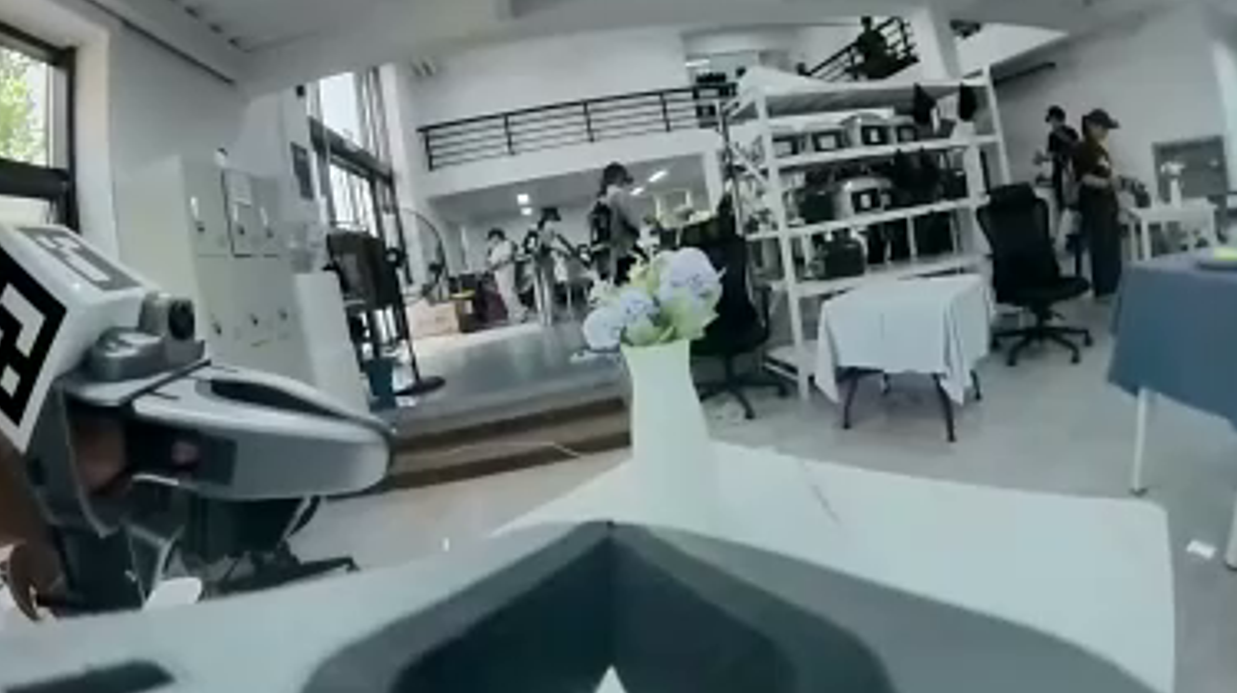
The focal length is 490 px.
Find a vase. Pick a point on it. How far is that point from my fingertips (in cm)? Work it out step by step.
Where the fingertips would meet: pixel (594, 513), depth ≈ 10.7 cm
Vase: pixel (671, 447), depth ≈ 53.5 cm
Ahead = object depth - fingertip depth = 53.5 - 10.7 = 42.8 cm
Right of the fingertips ≈ 5.9 cm
Down from the fingertips ≈ 13.3 cm
Straight-line distance = sqrt(ahead^2 + right^2 + down^2) = sqrt(42.8^2 + 5.9^2 + 13.3^2) = 45.2 cm
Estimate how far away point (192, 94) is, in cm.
227.5
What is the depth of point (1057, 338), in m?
2.54
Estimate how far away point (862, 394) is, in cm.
274.8
